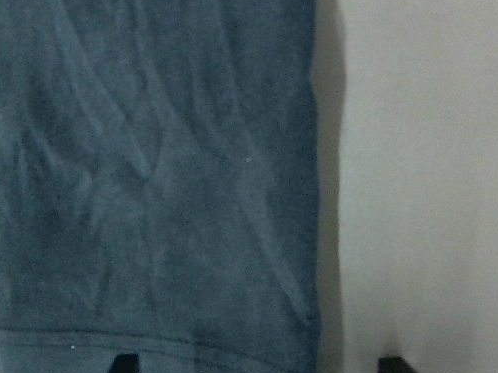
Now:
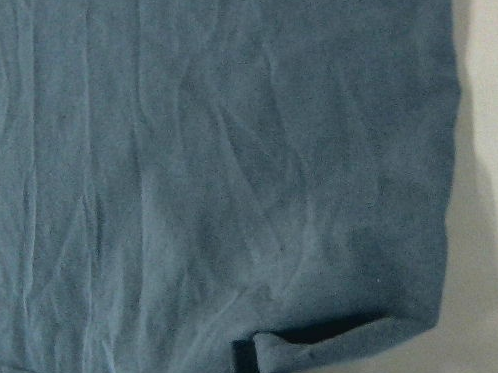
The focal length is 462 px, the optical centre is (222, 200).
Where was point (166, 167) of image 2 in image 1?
out of view
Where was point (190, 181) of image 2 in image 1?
[15, 34]
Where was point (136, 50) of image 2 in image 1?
out of view
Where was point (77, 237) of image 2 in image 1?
out of view
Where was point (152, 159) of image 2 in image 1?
out of view
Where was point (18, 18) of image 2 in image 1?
out of view
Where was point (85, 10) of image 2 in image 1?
out of view
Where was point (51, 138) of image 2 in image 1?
out of view
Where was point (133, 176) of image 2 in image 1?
out of view
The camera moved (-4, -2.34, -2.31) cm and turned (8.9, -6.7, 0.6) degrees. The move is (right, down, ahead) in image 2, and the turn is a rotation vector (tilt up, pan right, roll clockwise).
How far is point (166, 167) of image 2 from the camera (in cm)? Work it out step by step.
Match in image 1: out of view, so can't triangulate
Estimated depth ≈ 20.7 cm
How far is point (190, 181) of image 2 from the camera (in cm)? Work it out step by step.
Match in image 1: (15, 34)
Lens distortion: small
Corrected for the turn = (15, 34) rotated by (-8.9, 6.7, -0.6) degrees = (83, 118)
Disparity in x = 83 - 190 = -107 px
Pixels from centre = 83 - 222 = -139 px
Depth = (focal length × move right - pixels from centre × move ahead) / disparity = (462 × (-4) - (-139) × (-2.31)) / (-107) = (-1848 - 321.09) / (-107) = -2169.09 / (-107) = 20.3 cm
